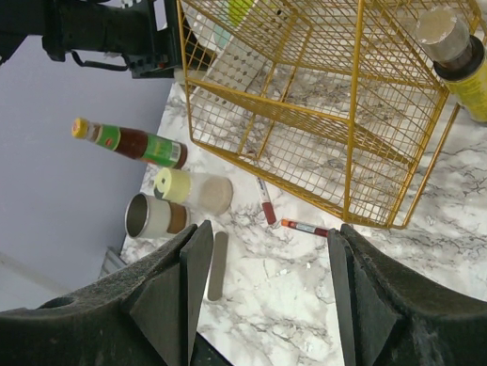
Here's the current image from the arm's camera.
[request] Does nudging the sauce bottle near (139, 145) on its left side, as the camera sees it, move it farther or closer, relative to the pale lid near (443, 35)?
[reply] closer
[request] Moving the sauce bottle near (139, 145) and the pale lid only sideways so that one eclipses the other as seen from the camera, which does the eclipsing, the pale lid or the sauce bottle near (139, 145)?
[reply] the pale lid
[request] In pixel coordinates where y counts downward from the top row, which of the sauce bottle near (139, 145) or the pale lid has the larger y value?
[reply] the sauce bottle
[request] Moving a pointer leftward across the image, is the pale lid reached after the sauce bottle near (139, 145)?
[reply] no
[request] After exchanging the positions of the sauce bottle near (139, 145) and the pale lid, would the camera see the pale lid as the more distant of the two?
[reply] yes
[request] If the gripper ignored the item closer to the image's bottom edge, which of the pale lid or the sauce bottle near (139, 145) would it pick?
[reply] the pale lid
